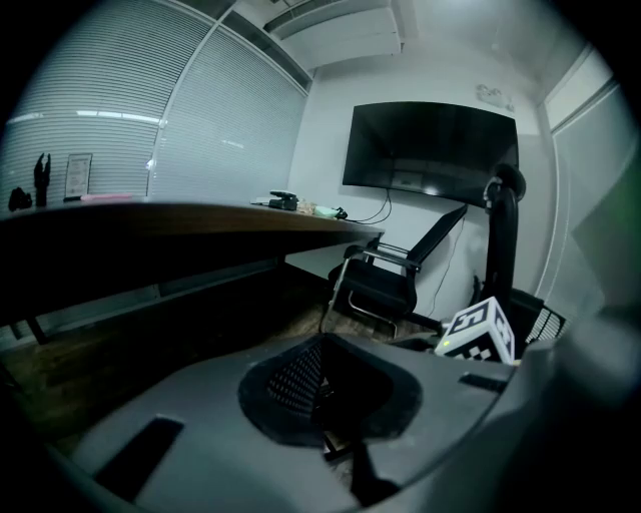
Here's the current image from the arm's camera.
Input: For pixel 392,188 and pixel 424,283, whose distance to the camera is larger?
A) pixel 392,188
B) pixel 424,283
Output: B)
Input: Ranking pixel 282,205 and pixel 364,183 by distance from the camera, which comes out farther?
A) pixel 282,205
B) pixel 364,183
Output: B)
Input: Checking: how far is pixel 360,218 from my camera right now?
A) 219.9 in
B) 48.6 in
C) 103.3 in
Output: B)
